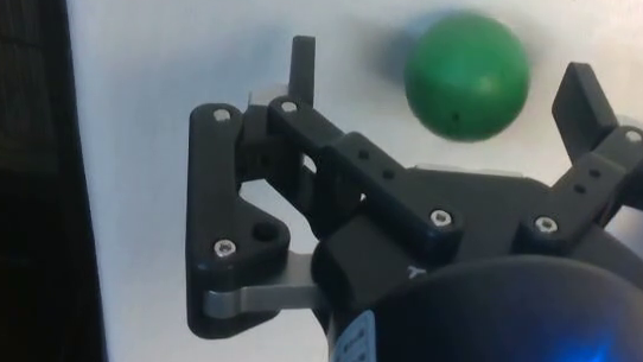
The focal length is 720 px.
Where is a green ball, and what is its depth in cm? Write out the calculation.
Location: (466, 76)
Opposite edges: (467, 11), (467, 140)
Span in pixels = 140 - 11 = 129 px
True span ~ 4.4 cm
Depth = focal length * true span / span in pixels = 720 * 4.4 / 129 = 24.6 cm
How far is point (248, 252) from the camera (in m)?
0.143
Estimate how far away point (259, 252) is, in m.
0.143
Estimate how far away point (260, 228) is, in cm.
15.1
